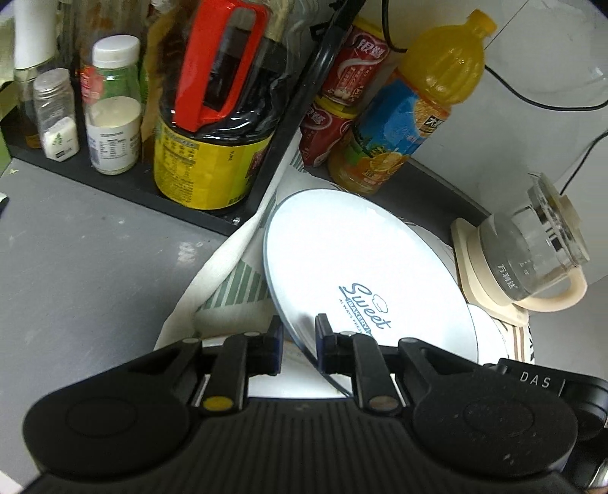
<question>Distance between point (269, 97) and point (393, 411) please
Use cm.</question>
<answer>18.4 centimetres</answer>
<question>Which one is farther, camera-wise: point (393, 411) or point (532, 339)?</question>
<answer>point (532, 339)</answer>
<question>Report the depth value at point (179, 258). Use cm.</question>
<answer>23.1 centimetres</answer>
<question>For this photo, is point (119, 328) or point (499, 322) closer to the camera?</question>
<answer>point (119, 328)</answer>
